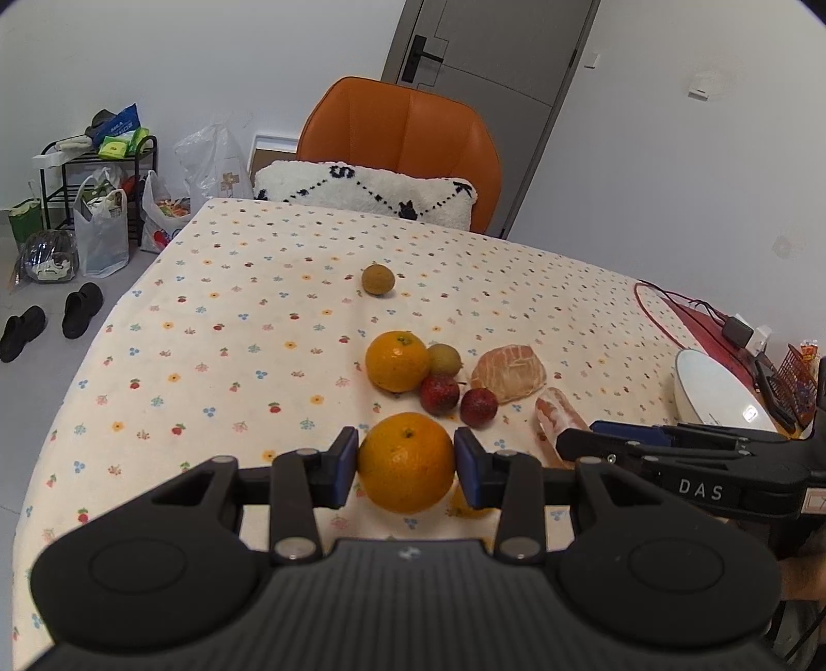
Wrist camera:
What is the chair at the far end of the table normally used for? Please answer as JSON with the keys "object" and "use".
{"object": "chair", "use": "sitting on"}
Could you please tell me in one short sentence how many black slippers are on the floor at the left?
There are two black slippers on the floor.
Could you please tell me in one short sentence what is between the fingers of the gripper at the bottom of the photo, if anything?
A round orange fruit is between the gripper's fingers.
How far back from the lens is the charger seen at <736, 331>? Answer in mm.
558 millimetres.
